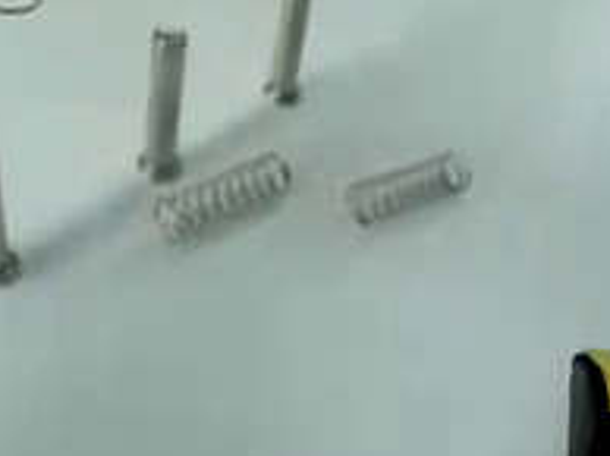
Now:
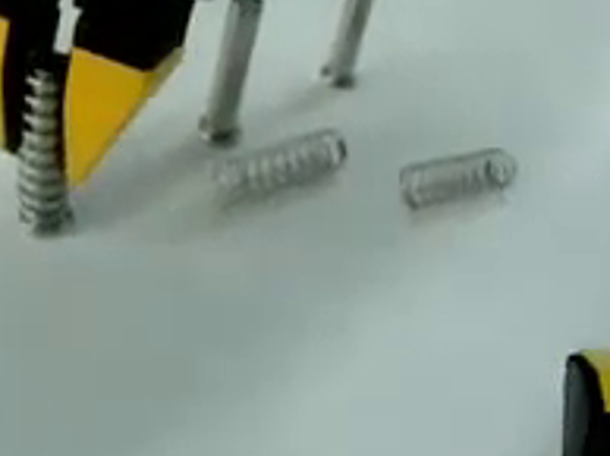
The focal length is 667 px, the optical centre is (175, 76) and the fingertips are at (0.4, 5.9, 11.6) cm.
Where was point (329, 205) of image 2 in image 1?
[277, 230]
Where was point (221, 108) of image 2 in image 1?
[159, 144]
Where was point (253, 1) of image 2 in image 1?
[177, 36]
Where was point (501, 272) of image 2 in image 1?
[462, 283]
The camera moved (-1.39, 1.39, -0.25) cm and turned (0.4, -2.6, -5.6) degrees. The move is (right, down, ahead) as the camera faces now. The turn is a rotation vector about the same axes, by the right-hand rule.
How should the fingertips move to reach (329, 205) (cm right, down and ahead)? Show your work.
In image 1: (277, 230)
Lens distortion: small
Without the rotation = (277, 230) rotated by (-0.4, 2.6, 5.6) degrees = (292, 247)
Shift in y = 247 - 205 = 42 px
Pixels from centre = 247 - 76 = 171 px
Depth = (focal length · move down - pixels from centre · move ahead) / shift = (667 · 1.39 - 171 · (-0.25)) / 42 = (927.13 - (-42.75)) / 42 = 969.88 / 42 = 23.1 cm
Right of the camera ≈ 5.5 cm
Down from the camera ≈ 4.6 cm
From the fingertips = (right, down, depth) - fingertips = (5.5, 4.6, 23.1) - (0.4, 5.9, 11.6) = (5.1, -1.3, 11.5) cm
Is that point where the fingertips would close? no
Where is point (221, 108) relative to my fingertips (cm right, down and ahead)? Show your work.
In image 1: (159, 144)
Lens distortion: small
Without the rotation = (159, 144) rotated by (-0.4, 2.6, 5.6) degrees = (182, 148)
Shift in y = 148 - 108 = 40 px
Pixels from centre = 148 - 76 = 72 px
Depth = (focal length · move down - pixels from centre · move ahead) / shift = (667 · 1.39 - 72 · (-0.25)) / 40 = (927.13 - (-18)) / 40 = 945.13 / 40 = 23.6 cm
Right of the camera = (x - centre x) · depth / focal length = (221 - 175) · 23.6 / 667 = 1.6 cm
Down from the camera = (y - centre y) · depth / focal length = (108 - 76) · 23.6 / 667 = 1.1 cm
From the fingertips = (right, down, depth) - fingertips = (1.6, 1.1, 23.6) - (0.4, 5.9, 11.6) = (1.2, -4.8, 12.0) cm
Is that point where the fingertips would close? no
